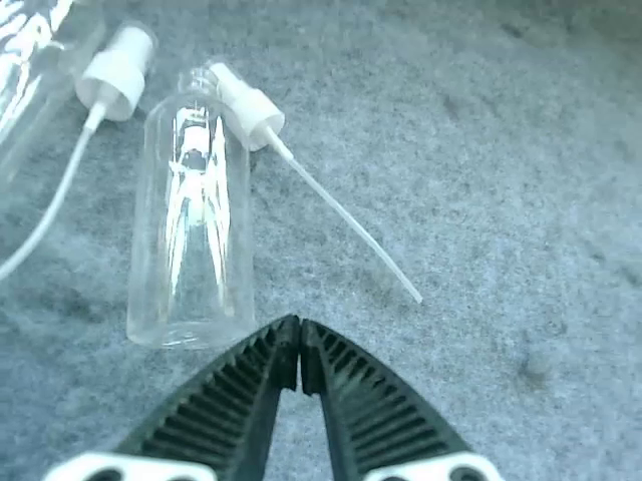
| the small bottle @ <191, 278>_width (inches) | 1.8 |
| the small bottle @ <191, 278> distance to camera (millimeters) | 180 |
